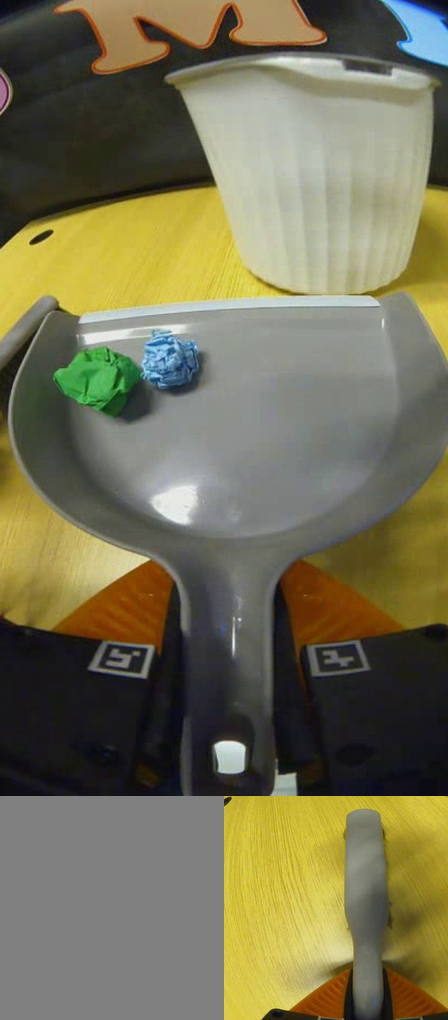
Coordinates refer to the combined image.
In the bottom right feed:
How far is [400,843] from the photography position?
16.0cm

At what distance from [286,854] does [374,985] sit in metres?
0.165

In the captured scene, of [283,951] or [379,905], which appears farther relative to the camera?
[283,951]

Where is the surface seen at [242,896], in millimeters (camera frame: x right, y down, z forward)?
(-108, -13, 178)

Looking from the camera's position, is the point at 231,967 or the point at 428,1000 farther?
the point at 231,967

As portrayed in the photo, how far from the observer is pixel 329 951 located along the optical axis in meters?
0.151

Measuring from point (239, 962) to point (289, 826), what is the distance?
18.9 centimetres

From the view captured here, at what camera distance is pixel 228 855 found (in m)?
0.196

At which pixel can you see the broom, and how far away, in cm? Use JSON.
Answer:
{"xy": [365, 887], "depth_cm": 11.5}

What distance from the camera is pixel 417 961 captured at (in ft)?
0.447

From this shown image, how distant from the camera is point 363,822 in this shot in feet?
0.421

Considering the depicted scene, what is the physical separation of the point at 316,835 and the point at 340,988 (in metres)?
0.170

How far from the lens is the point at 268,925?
166mm

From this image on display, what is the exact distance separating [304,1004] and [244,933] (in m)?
0.118

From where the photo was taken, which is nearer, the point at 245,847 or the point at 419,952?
the point at 419,952

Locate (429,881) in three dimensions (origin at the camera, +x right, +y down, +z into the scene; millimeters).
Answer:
(89, -29, 148)

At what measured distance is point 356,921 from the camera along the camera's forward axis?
11.3 centimetres

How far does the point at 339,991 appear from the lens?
0.343 feet
